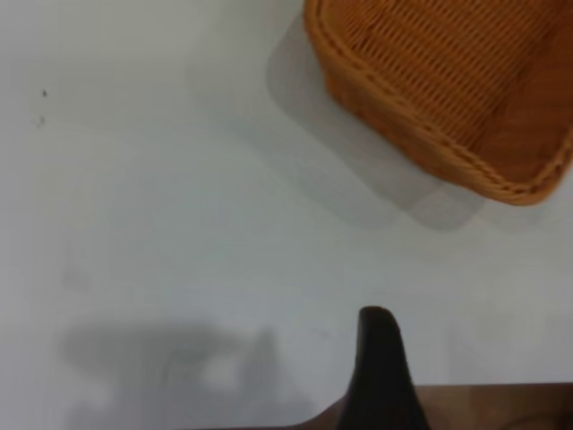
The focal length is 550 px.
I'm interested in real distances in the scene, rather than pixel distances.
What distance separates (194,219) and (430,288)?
0.604 ft

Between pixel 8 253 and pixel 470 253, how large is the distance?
33.2 centimetres

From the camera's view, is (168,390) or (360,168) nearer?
(168,390)

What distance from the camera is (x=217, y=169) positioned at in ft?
1.317

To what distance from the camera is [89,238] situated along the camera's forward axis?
373 millimetres

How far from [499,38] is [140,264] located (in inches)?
13.48

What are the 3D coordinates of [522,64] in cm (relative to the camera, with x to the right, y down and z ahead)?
(19.1, -13.1, 46.1)

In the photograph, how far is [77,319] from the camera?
362mm

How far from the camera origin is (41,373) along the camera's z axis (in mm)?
352

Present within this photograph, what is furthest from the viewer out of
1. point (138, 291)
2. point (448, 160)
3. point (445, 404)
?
point (445, 404)

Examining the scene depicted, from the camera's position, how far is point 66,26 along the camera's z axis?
40.1 centimetres

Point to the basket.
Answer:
[501, 175]

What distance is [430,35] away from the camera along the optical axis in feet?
1.482

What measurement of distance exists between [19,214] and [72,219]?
0.108 ft

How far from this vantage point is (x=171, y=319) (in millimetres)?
373

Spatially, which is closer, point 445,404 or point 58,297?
point 58,297

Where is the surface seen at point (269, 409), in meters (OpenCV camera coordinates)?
(-0.015, 0.128, 0.376)

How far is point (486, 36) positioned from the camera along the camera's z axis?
45.9 cm
